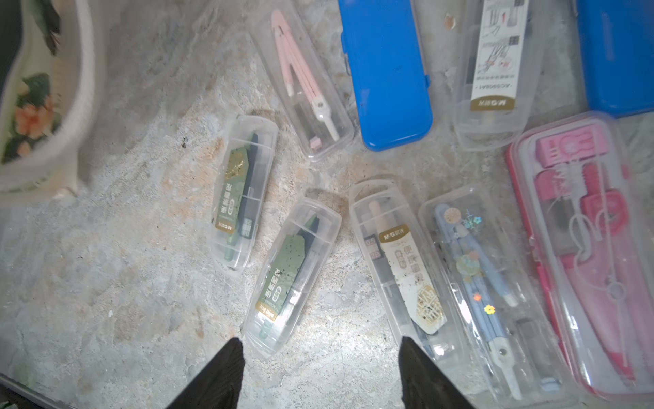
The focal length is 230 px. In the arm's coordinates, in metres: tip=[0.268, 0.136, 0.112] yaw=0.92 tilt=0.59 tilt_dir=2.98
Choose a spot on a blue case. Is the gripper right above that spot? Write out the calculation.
Blue case: pixel (380, 31)
Spot straight below the gripper: (355, 286)
Offset right in the picture ≈ 0.023 m
Offset up in the picture ≈ 0.186 m
Picture right, in the arm's axes = (cos(yaw), sin(yaw)) = (cos(0.92), sin(0.92)) = (0.606, 0.796)
Picture up, in the arm's axes = (-sin(yaw), cos(yaw)) = (-0.796, 0.606)
Move = offset right × picture right + offset up × picture up = 0.023 × (0.606, 0.796) + 0.186 × (-0.796, 0.606) = (-0.134, 0.131) m
Target = tip + move = (0.268, 0.136) + (-0.134, 0.131) = (0.134, 0.267) m
Distance to move = √((-0.134)² + 0.131²) = 0.187 m
Lined up (within 0.02 m)? 0.187 ≥ 0.02, so no
